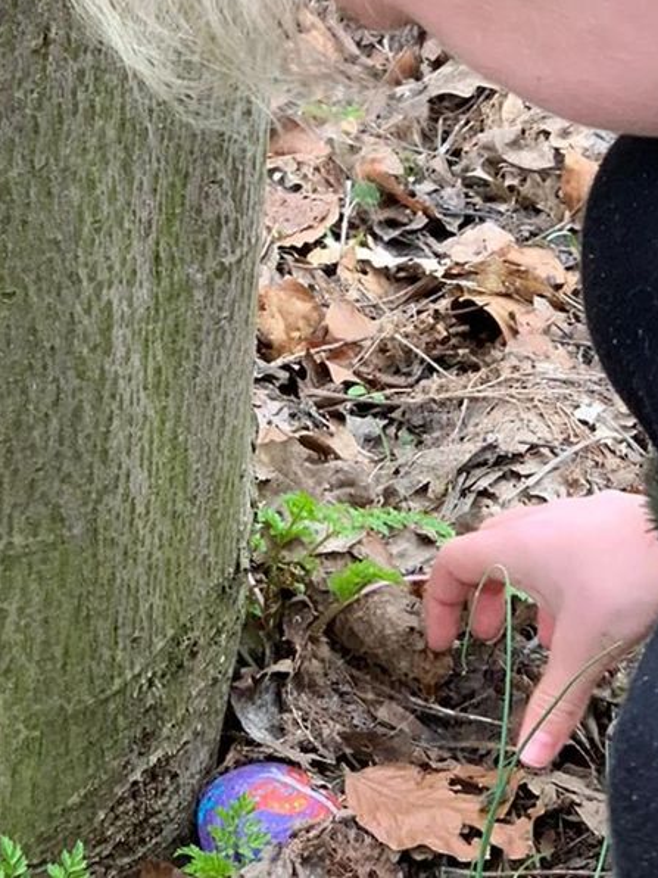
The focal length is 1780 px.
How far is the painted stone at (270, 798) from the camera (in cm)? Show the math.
Endpoints: (195, 815), (338, 804)
Real size ≈ 14.3 cm
Size in the image = √((338 - 195)² + (815 - 804)²) = 143 px
Distance from the camera = focal length × real size / size in the image = 1780 × 14.3 / 143 = 178.0 cm
